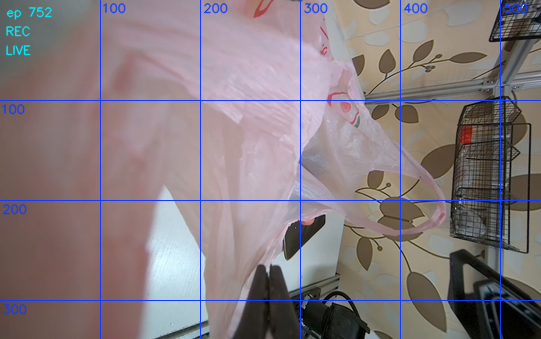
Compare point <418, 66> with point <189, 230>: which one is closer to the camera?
point <189, 230>
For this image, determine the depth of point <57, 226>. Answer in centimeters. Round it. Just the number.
15
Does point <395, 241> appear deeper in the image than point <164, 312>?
yes
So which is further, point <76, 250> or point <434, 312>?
point <434, 312>
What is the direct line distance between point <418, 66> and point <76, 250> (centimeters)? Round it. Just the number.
93
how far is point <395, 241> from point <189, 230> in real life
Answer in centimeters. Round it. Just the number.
74
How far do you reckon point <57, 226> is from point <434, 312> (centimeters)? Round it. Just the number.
89
